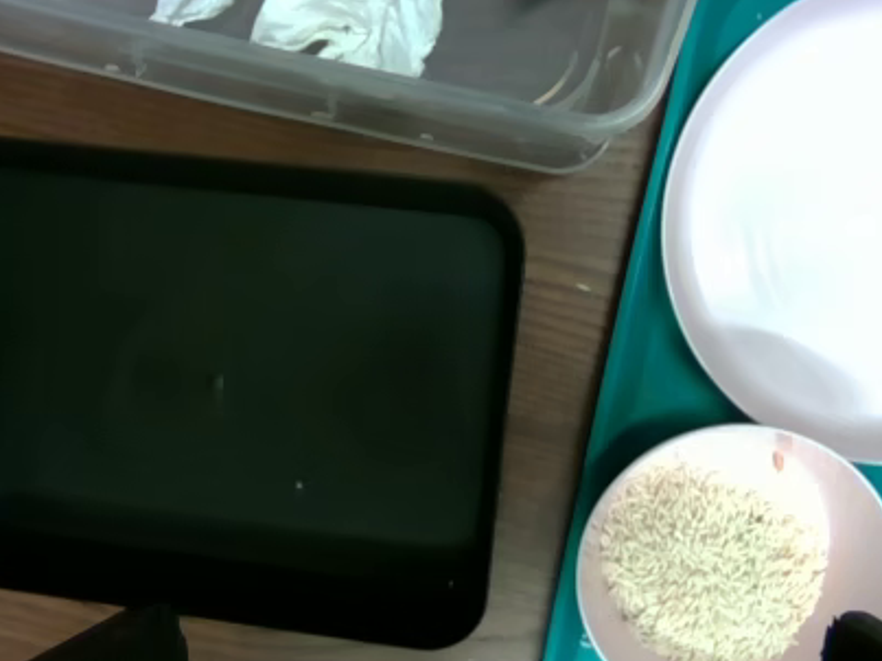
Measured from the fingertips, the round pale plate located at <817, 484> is 0.235 m away.
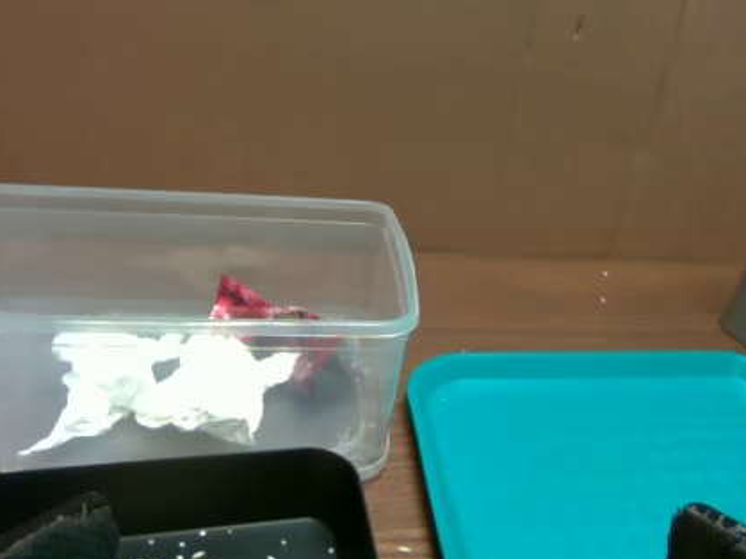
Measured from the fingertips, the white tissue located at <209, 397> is 0.226 m away.
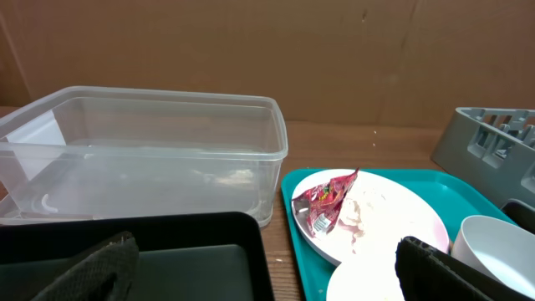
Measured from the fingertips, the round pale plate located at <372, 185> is 0.342 m away.
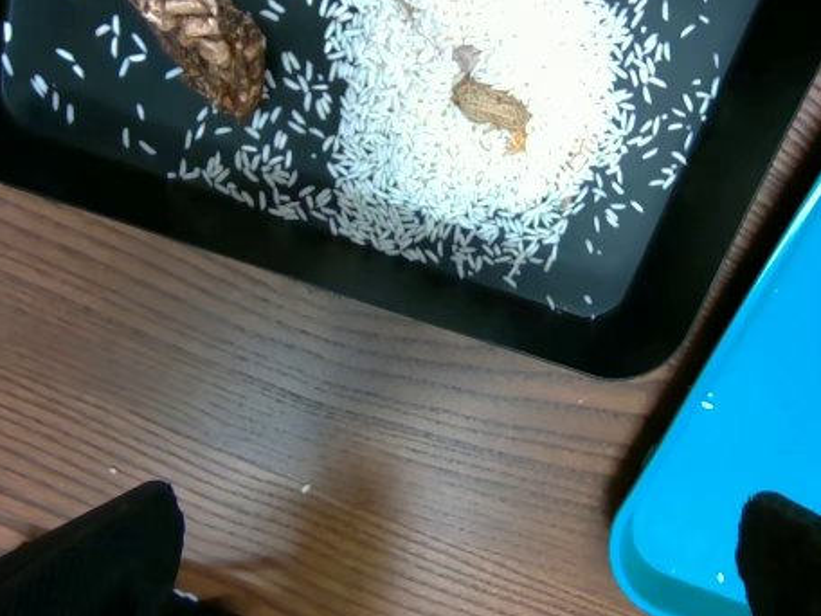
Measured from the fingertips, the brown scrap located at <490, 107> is 0.153 m away.
